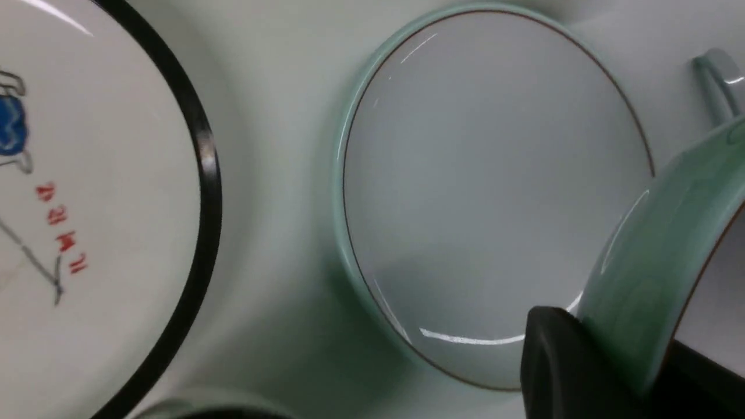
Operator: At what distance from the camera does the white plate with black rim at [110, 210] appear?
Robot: 19.5 cm.
